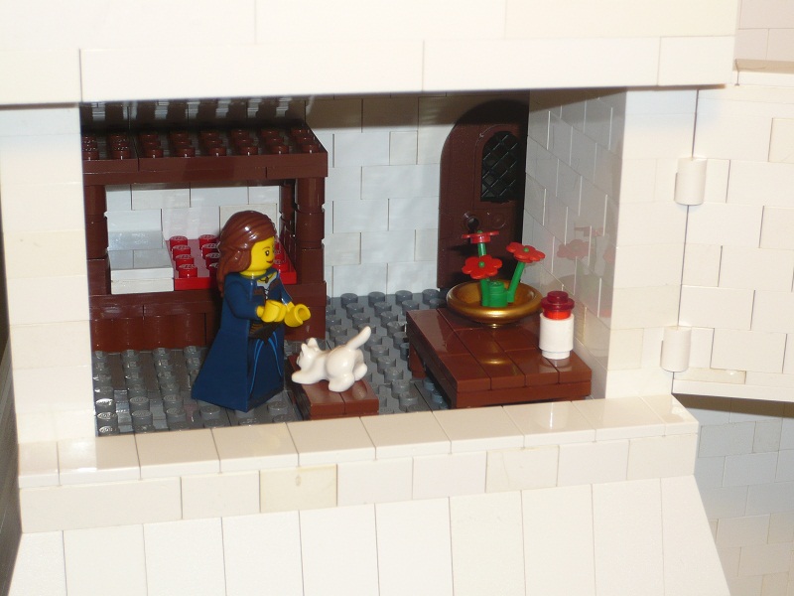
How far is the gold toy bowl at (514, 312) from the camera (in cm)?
38.0
